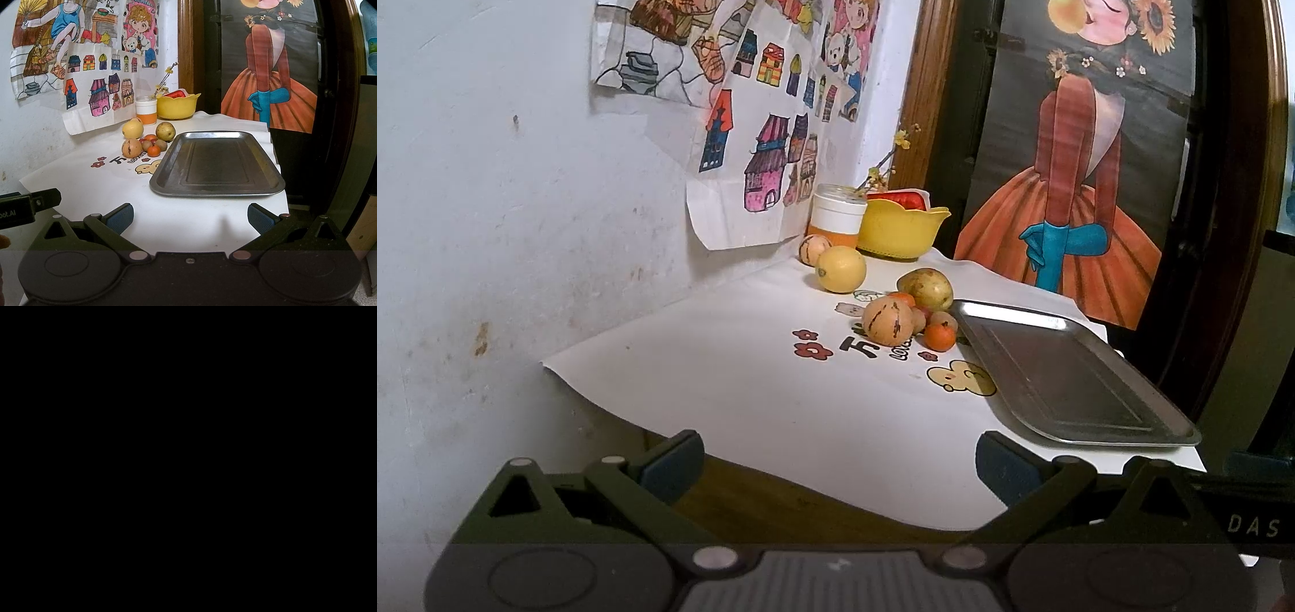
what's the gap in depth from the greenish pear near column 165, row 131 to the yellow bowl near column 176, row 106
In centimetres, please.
about 21.5 cm
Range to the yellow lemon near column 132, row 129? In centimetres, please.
about 46.3 cm
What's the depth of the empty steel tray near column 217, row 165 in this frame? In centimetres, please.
about 33.3 cm
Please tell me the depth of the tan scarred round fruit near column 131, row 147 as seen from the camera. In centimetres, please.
about 35.3 cm
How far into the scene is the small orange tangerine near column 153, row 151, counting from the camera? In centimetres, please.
about 36.8 cm
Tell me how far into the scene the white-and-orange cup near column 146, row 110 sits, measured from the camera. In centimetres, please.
about 60.5 cm
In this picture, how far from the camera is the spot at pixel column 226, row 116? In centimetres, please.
about 77.1 cm
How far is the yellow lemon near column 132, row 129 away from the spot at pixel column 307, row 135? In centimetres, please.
about 99.1 cm
